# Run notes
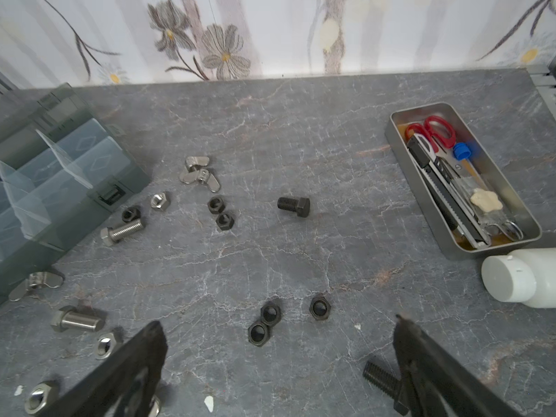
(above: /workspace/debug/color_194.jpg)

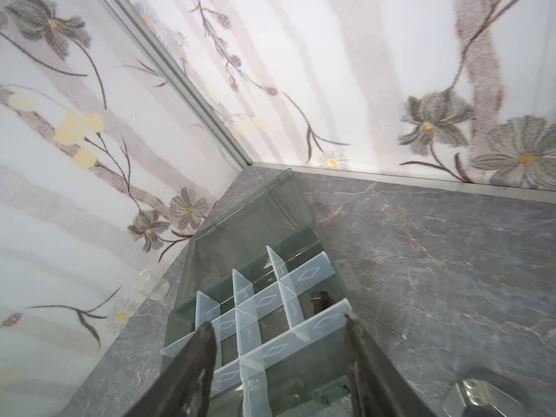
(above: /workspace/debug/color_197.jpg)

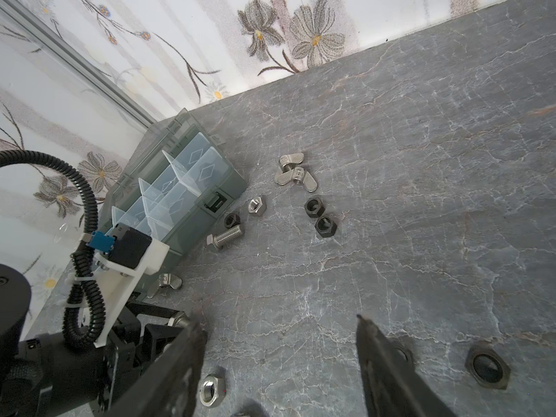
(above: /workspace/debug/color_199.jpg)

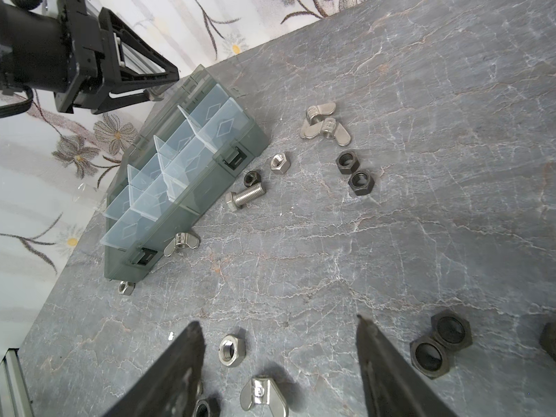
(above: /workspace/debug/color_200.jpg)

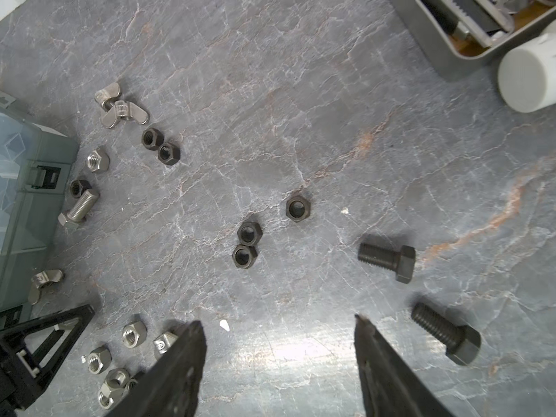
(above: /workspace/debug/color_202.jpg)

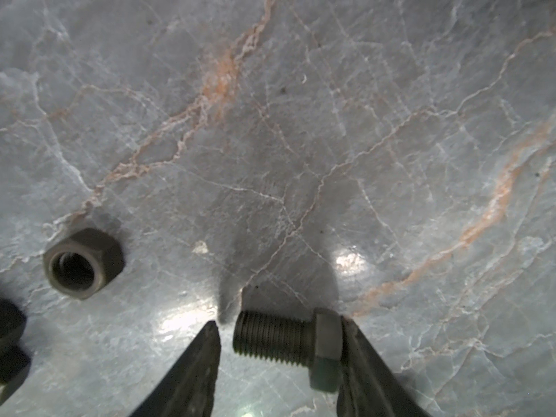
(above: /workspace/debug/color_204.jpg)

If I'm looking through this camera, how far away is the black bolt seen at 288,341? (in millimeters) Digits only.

90

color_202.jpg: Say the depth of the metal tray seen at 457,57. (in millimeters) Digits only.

157

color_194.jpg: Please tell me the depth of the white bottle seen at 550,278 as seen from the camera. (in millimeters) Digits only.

206

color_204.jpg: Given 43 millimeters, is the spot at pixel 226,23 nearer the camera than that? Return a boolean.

false

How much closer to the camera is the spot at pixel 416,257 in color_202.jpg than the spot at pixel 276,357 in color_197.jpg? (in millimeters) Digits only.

116

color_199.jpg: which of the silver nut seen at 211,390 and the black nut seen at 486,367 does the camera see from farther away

silver nut

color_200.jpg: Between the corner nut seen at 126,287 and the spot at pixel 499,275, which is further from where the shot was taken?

corner nut seen at 126,287

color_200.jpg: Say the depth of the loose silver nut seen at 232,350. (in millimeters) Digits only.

239

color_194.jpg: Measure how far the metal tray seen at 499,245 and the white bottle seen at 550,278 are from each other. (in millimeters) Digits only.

41

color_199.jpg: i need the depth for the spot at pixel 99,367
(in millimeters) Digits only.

200

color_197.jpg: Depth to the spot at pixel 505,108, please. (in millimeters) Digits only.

254

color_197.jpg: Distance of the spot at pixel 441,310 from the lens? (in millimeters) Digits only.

258

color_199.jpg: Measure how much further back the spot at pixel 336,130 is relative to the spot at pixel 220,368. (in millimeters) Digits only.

65

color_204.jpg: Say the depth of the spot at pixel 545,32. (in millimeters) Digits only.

77

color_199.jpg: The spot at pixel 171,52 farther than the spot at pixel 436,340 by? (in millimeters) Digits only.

352

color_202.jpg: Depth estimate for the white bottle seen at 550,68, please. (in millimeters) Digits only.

131

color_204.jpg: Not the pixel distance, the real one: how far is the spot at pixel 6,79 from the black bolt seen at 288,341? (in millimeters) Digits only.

129

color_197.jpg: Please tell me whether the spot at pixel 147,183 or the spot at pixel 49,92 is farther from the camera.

spot at pixel 147,183

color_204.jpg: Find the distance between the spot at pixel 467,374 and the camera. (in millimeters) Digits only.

114

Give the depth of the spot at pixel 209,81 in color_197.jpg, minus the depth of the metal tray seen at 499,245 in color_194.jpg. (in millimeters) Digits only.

293

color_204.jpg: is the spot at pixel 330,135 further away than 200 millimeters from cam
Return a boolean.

false

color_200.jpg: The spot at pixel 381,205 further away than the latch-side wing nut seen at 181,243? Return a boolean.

false

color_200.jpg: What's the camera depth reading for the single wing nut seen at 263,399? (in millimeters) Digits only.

194

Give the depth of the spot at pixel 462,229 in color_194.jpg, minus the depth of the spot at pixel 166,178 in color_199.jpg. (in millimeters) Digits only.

-164

